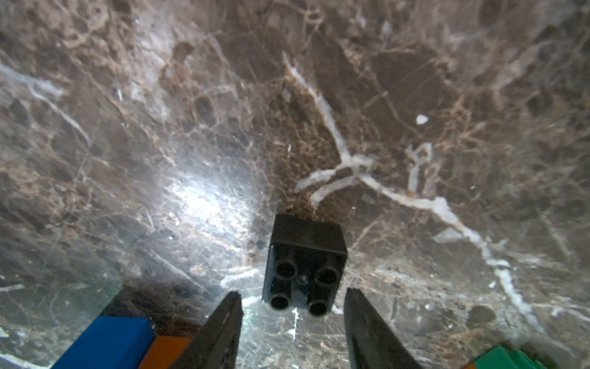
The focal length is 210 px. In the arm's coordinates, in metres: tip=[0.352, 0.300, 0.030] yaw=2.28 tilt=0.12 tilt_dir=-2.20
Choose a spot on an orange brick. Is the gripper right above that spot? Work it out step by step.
Orange brick: at (169, 346)
Going straight down, the gripper lands at: (296, 274)
Gap right in the image ≈ -0.078 m
Gap up in the image ≈ -0.051 m
Image right, in the arm's axes = (cos(yaw), sin(yaw)) = (cos(2.28), sin(2.28)) = (-0.651, 0.759)
Image up, in the arm's axes = (-sin(yaw), cos(yaw)) = (-0.759, -0.651)
Move = gap right × image right + gap up × image up = -0.078 × (-0.651, 0.759) + (-0.051) × (-0.759, -0.651) = (0.089, -0.026) m
Target = tip + move = (0.352, 0.300) + (0.089, -0.026) = (0.441, 0.274) m
Length of the move = √(0.089² + (-0.026)²) = 0.093 m
Lined up (within 0.02 m)? 0.093 ≥ 0.02, so no
